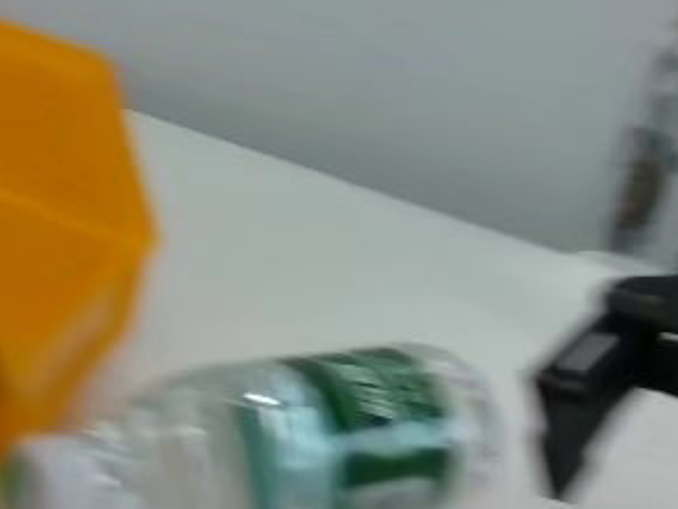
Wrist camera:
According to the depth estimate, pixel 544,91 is 0.842 meters from the camera.
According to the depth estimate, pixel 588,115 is 0.845 meters from the camera.
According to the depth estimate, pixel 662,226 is 2.292 meters from the camera.
